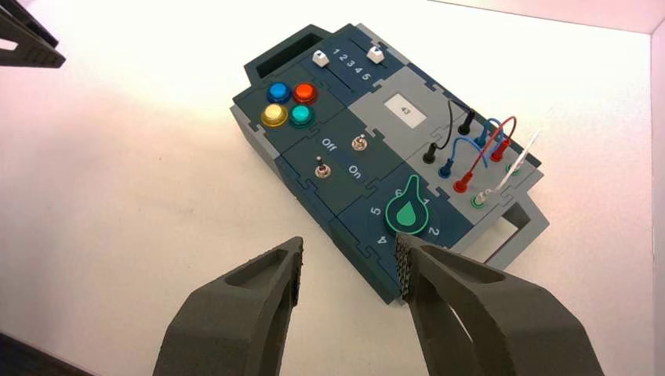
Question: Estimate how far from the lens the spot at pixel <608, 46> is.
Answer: 50.2 centimetres

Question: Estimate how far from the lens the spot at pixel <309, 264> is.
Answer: 41.3 centimetres

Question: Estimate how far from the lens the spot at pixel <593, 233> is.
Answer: 39.5 centimetres

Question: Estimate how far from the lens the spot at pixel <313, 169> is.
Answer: 37.3 centimetres

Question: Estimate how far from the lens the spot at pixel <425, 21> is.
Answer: 55.3 centimetres

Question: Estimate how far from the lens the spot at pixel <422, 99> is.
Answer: 40.1 centimetres

